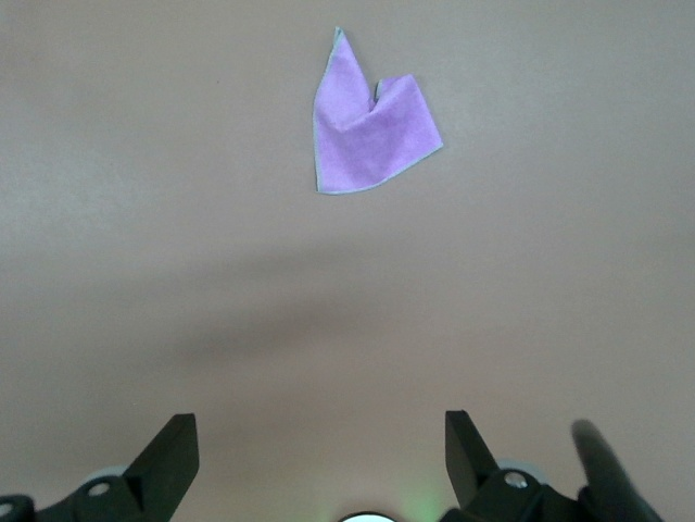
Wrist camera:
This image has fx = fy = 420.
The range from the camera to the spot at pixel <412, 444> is 66.9 cm.
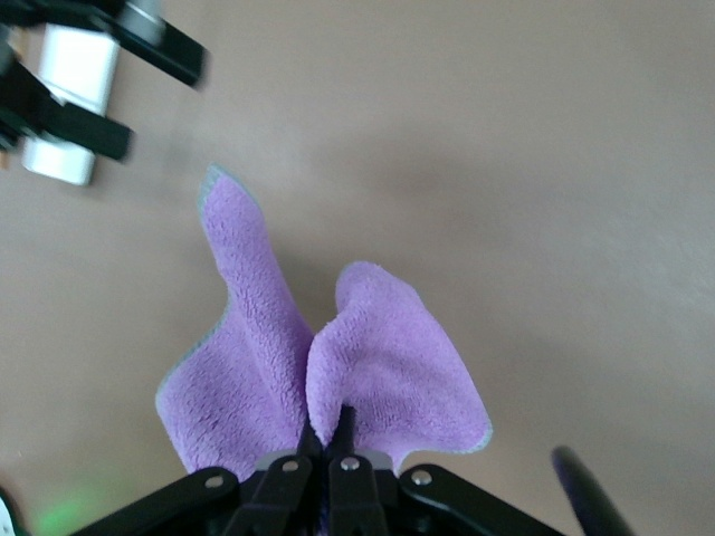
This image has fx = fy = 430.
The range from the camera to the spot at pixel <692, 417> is 41.4 cm.
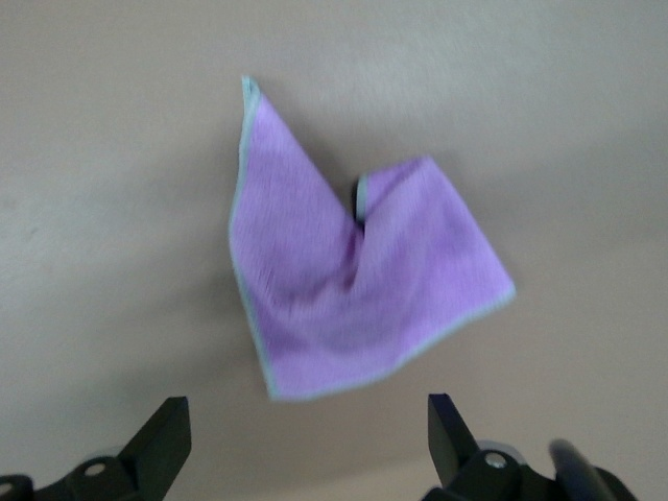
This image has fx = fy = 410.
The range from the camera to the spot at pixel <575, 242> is 26.6 cm.
